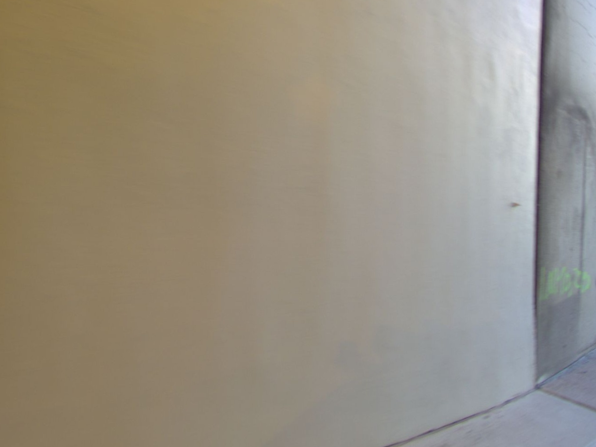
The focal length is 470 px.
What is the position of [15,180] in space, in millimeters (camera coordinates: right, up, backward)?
(-1098, 162, -1846)

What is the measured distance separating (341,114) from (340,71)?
213 mm

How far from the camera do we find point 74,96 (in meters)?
1.90

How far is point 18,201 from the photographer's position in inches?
72.6

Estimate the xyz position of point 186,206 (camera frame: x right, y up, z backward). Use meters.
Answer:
(-0.50, 0.07, -2.09)

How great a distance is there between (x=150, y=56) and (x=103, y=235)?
75 cm

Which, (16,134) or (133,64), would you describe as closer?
(16,134)

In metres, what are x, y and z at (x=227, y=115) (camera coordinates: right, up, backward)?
(-0.33, 0.48, -2.13)

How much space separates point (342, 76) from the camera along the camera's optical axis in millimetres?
2408

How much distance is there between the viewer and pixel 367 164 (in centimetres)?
252

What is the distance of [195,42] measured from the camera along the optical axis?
80.9 inches

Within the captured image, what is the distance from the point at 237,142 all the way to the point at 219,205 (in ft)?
0.98

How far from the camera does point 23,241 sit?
6.06ft

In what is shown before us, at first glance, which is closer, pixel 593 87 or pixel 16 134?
pixel 16 134

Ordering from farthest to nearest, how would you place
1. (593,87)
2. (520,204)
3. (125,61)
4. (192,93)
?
(593,87) → (520,204) → (192,93) → (125,61)

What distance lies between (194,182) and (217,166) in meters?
0.12

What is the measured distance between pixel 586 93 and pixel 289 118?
3.12 m

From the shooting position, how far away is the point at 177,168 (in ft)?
6.85

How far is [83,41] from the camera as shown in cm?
188

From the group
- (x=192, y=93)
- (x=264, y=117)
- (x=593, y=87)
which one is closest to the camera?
(x=192, y=93)

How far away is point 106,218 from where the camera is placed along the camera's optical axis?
77.8 inches

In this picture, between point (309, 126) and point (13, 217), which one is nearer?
point (13, 217)

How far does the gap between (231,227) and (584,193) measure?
134 inches
